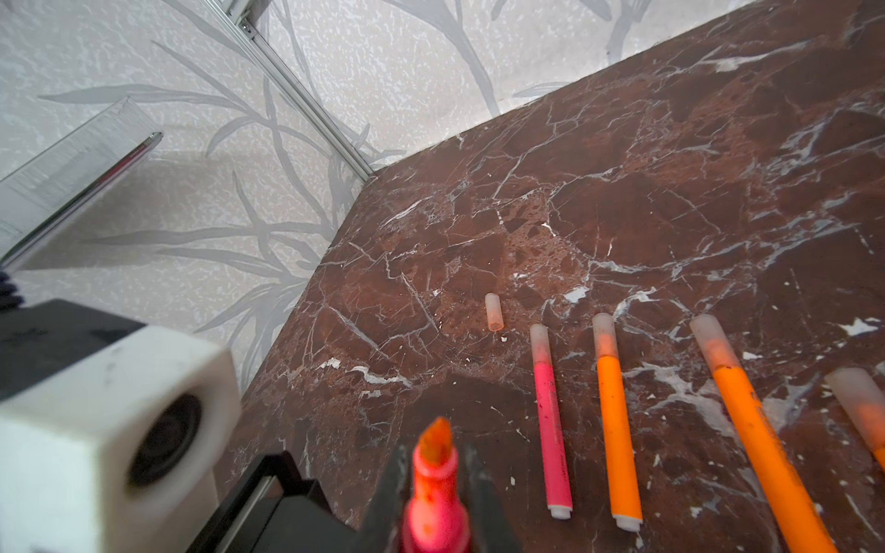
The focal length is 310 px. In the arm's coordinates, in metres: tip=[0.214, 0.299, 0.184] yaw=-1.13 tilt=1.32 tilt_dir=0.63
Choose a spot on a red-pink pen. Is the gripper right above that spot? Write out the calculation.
Red-pink pen: at (433, 522)
Going straight down, the gripper lands at: (595, 532)
Offset right in the picture ≈ 0.017 m (measured parallel to the ground, though from here the point appears left of the landing spot)
Offset up in the picture ≈ -0.019 m (measured parallel to the ground, though from here the point appears above the landing spot)
Picture right, in the arm's axes = (cos(yaw), sin(yaw)) = (cos(-1.13), sin(-1.13)) = (0.427, -0.904)
Picture up, in the arm's axes = (-sin(yaw), cos(yaw)) = (0.904, 0.427)
Move = offset right · picture right + offset up · picture up = 0.017 · (0.427, -0.904) + (-0.019) · (0.904, 0.427) = (-0.010, -0.023) m
Target = tip + move = (0.214, 0.299) + (-0.010, -0.023) = (0.204, 0.276) m
Length of the move = √((-0.010)² + (-0.023)²) = 0.025 m
Lined up (within 0.02 m)? 0.025 ≥ 0.02, so no
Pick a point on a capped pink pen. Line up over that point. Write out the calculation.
Capped pink pen: at (551, 420)
Going straight down, the gripper lands at: (595, 532)
Offset right in the picture ≈ -0.004 m
Offset up in the picture ≈ 0.062 m
Picture right, in the arm's axes = (cos(yaw), sin(yaw)) = (cos(-1.13), sin(-1.13)) = (0.427, -0.904)
Picture up, in the arm's axes = (-sin(yaw), cos(yaw)) = (0.904, 0.427)
Move = offset right · picture right + offset up · picture up = -0.004 · (0.427, -0.904) + 0.062 · (0.904, 0.427) = (0.054, 0.030) m
Target = tip + move = (0.214, 0.299) + (0.054, 0.030) = (0.268, 0.329) m
Length of the move = √(0.054² + 0.030²) = 0.062 m
Lined up before moving (within 0.02 m)? 0.062 ≥ 0.02, so no
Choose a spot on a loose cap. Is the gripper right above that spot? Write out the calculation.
Loose cap: at (494, 312)
Going straight down, the gripper lands at: (595, 532)
Offset right in the picture ≈ -0.032 m
Offset up in the picture ≈ 0.172 m
Picture right, in the arm's axes = (cos(yaw), sin(yaw)) = (cos(-1.13), sin(-1.13)) = (0.427, -0.904)
Picture up, in the arm's axes = (-sin(yaw), cos(yaw)) = (0.904, 0.427)
Move = offset right · picture right + offset up · picture up = -0.032 · (0.427, -0.904) + 0.172 · (0.904, 0.427) = (0.142, 0.102) m
Target = tip + move = (0.214, 0.299) + (0.142, 0.102) = (0.356, 0.401) m
Length of the move = √(0.142² + 0.102²) = 0.175 m
Lined up (within 0.02 m)? 0.175 ≥ 0.02, so no
